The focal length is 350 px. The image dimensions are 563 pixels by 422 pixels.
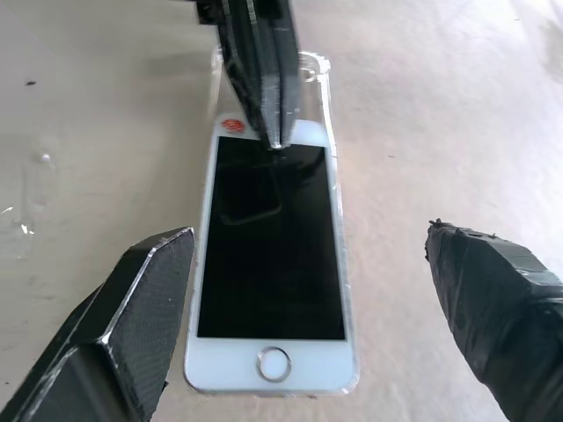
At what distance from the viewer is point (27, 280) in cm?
12.6

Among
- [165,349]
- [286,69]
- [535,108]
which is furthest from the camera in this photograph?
[535,108]

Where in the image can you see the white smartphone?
[274,273]

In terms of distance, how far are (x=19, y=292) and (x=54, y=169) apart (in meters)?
0.052

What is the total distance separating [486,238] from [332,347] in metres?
0.058

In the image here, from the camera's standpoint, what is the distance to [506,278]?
0.227 feet

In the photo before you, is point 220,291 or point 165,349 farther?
point 220,291

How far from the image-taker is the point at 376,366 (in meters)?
0.134

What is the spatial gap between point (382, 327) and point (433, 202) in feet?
0.233

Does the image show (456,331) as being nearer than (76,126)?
Yes

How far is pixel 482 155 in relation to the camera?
19.5cm

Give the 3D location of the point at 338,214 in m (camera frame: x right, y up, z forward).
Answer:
(0.024, -0.001, 0.139)

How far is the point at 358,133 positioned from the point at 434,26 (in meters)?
0.125

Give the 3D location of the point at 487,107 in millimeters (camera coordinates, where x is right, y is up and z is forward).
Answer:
(131, 64, 214)

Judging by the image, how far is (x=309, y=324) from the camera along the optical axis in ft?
0.380

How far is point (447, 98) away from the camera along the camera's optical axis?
211mm

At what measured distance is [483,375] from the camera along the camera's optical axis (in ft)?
0.237

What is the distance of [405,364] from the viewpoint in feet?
0.442
